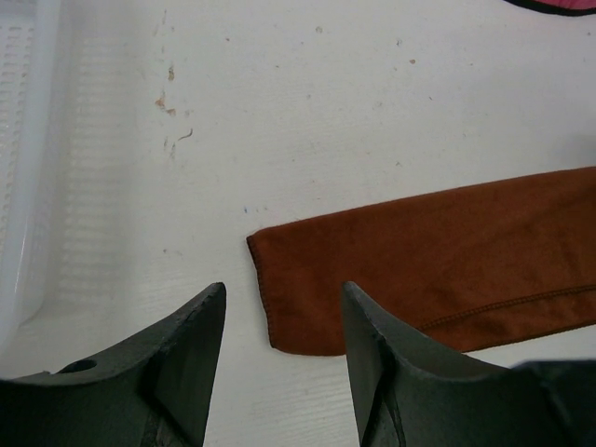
I need to center on the brown cloth located at (487, 264). Shift left or right? Right.
How far forward must the end effector still travel before its fingertips draw level with the brown cloth located at (487, 264)? 5 inches.
